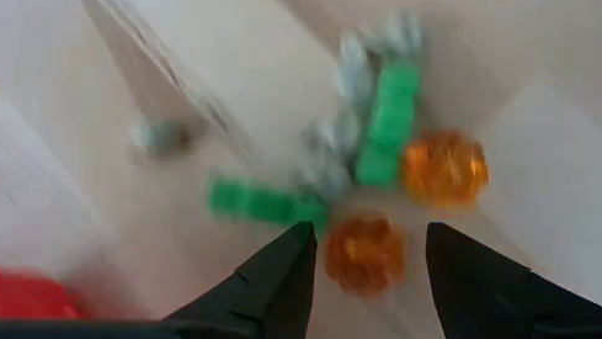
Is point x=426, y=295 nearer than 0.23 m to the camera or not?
yes
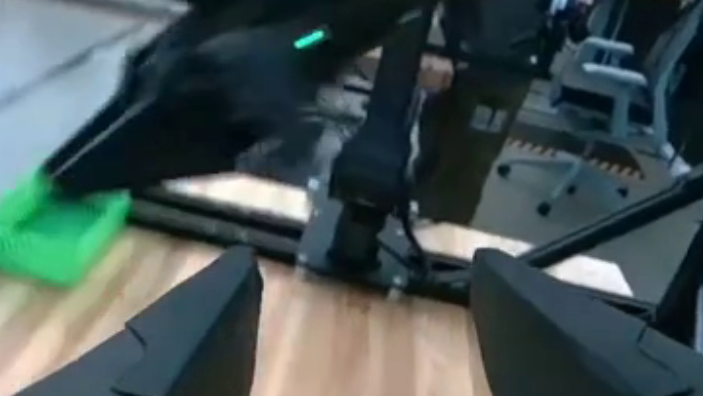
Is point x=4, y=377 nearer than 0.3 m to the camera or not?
no
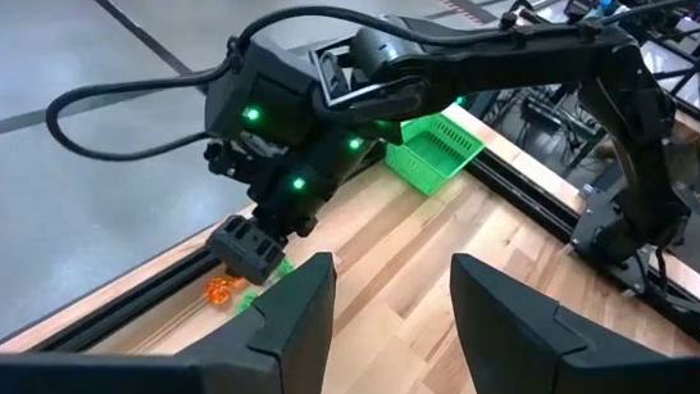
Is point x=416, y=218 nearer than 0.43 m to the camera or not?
no
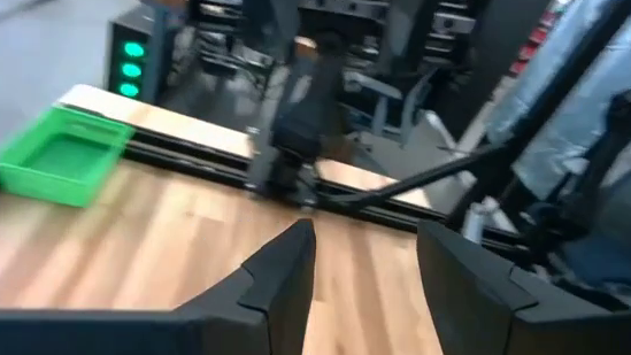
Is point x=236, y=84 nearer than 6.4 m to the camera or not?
yes
